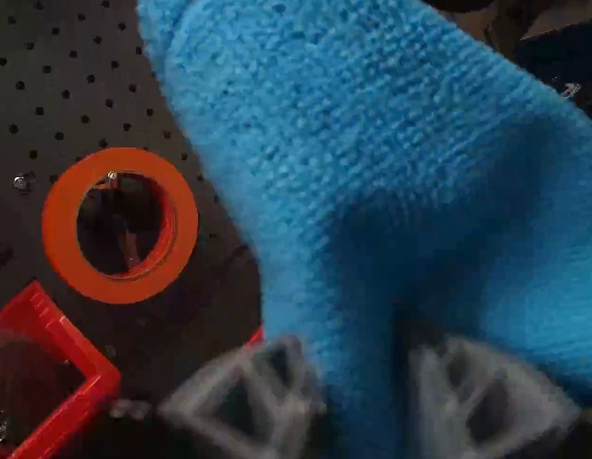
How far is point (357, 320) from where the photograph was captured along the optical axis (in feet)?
0.31

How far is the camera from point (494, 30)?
0.83 m

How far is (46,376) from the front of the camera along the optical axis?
1.068 ft

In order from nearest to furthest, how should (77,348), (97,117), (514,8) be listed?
1. (77,348)
2. (97,117)
3. (514,8)

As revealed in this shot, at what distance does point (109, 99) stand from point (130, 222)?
0.364ft

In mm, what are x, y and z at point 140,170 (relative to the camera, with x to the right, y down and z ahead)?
(-121, -45, 367)

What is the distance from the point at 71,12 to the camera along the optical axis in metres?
0.39

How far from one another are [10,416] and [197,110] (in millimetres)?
273

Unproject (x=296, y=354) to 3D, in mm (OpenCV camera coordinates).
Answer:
(0, 26, 96)

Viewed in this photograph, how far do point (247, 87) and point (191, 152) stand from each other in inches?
15.17

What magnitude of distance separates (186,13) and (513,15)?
0.99 metres

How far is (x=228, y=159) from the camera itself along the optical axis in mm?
87

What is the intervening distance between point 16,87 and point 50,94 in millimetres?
27

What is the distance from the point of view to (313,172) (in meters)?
0.08

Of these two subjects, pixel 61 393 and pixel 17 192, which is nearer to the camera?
pixel 61 393

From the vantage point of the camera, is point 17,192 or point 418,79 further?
point 17,192

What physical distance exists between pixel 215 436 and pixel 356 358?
0.102 ft

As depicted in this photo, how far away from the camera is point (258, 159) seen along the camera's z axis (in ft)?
0.28

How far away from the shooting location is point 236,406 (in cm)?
8.8

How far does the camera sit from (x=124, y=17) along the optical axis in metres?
0.41

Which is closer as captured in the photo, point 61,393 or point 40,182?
point 61,393

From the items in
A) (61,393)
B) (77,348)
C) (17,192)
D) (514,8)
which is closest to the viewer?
(77,348)

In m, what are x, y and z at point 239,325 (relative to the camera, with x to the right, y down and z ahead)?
(-0.057, 0.096, 0.472)
